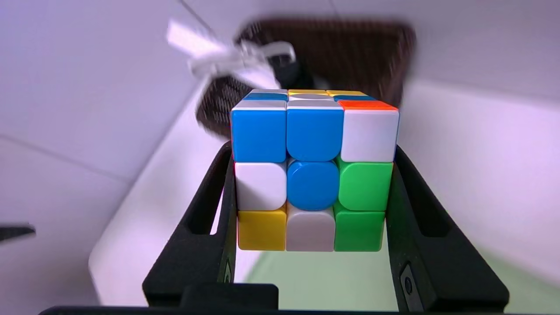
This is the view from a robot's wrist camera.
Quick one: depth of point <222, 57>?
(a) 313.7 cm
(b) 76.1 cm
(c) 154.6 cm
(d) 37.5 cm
d

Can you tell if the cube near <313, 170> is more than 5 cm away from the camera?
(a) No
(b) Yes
b

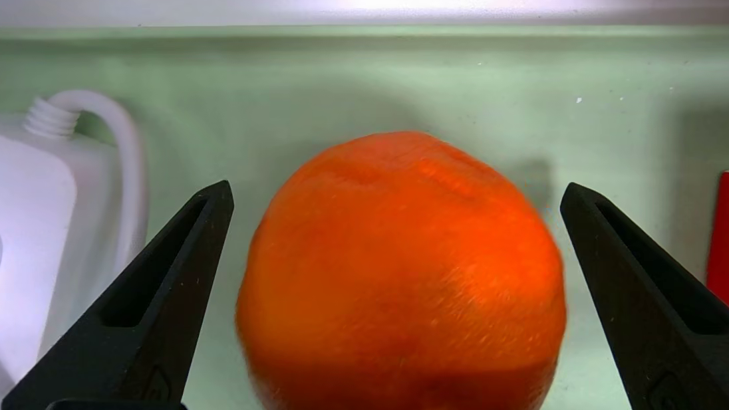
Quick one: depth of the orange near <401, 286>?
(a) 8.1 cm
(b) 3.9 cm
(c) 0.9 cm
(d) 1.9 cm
a

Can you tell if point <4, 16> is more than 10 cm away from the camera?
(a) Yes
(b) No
a

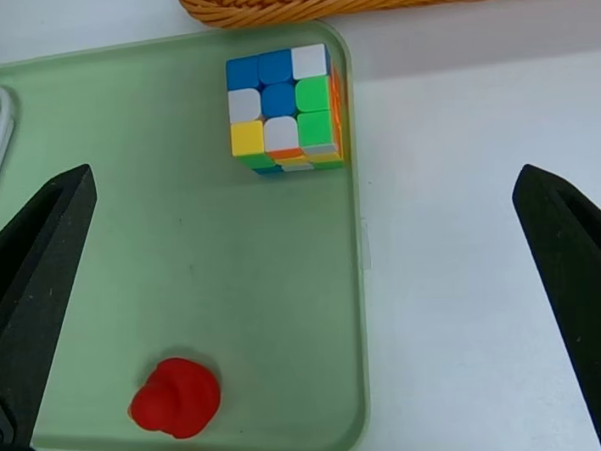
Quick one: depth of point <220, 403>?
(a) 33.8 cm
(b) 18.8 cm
a

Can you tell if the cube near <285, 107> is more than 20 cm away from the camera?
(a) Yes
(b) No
a

